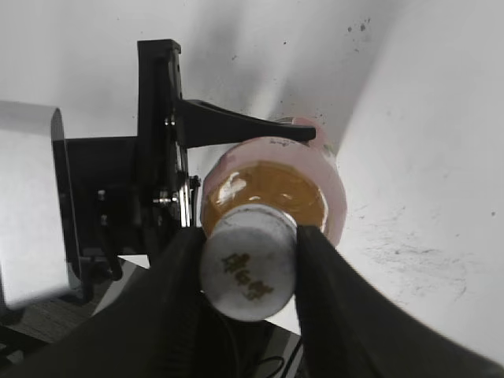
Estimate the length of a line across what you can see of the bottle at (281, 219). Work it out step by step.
Physical size ≈ 5.5 cm
Endpoints: (201, 218), (343, 220)
Apparent size = √((343 - 201)² + (220 - 218)²) = 142 px
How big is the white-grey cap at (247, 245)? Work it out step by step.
Physical size ≈ 3.2 cm
Endpoints: (246, 320), (249, 204)
Apparent size = √((249 - 246)² + (320 - 204)²) = 116 px
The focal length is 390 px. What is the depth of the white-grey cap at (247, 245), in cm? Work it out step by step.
Distance from the camera = focal length · physical size / apparent size = 390 · 3.2 / 116 = 10.8 cm
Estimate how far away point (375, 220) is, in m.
0.32
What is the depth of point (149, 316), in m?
0.07
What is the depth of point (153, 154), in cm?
18.2
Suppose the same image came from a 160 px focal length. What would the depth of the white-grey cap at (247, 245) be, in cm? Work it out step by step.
Distance from the camera = focal length · physical size / apparent size = 160 · 3.2 / 116 = 4.4 cm
